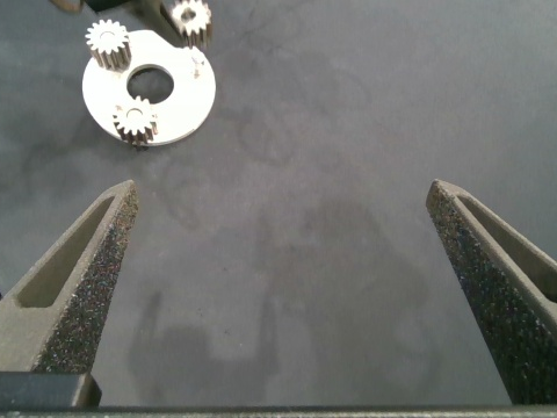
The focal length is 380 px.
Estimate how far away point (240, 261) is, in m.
0.370
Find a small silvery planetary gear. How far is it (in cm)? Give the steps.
Position in the image: (107, 35)
Edge pixels: (87, 44), (128, 44)
Apparent span = 128 - 87 = 41 px
Real span ≈ 4.1 cm
Distance = focal length · real span / apparent span = 380 · 4.1 / 41 = 38.0 cm
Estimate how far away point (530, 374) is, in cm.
7.8
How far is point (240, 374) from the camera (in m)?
0.342
